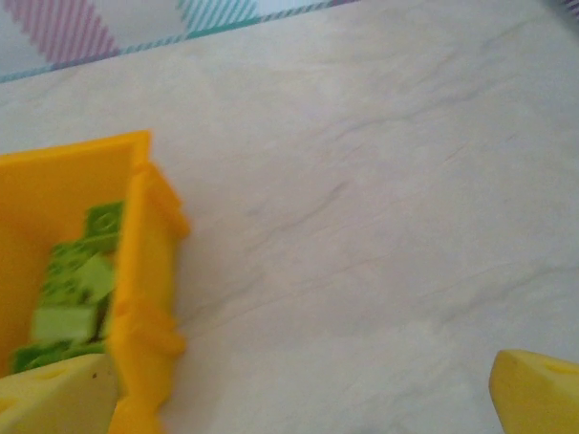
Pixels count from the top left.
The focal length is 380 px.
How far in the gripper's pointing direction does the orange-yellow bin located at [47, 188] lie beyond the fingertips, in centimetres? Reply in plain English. Approx. 18.1 cm.
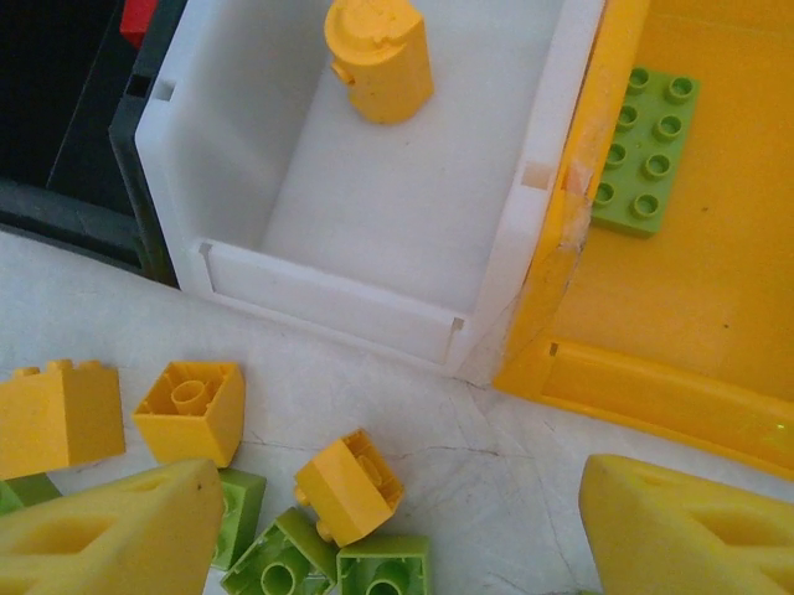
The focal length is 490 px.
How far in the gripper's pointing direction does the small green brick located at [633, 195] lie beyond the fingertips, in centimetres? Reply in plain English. Approx. 11.3 cm.
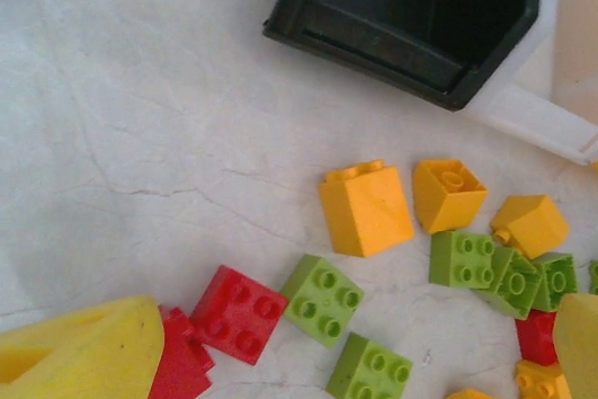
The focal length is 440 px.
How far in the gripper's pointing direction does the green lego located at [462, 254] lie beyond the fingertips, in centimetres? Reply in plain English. Approx. 13.3 cm.
